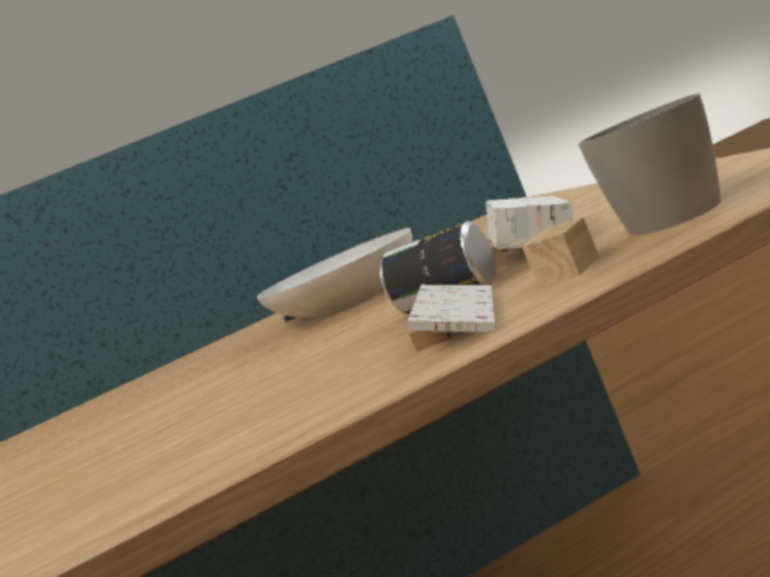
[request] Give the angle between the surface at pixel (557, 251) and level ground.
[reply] 90°.
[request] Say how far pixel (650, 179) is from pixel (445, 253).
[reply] 21.2 cm.
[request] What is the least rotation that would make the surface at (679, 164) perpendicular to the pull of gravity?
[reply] 82°.
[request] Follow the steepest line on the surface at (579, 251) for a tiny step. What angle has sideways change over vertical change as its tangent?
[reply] 0°.
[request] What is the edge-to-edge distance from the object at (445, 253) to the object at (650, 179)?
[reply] 13.1 cm.
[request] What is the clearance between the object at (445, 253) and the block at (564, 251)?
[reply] 7.5 cm.
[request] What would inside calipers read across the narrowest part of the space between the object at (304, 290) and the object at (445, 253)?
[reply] 14.8 cm.
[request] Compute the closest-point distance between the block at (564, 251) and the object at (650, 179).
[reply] 4.2 cm.
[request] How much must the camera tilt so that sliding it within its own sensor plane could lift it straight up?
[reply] 8°.
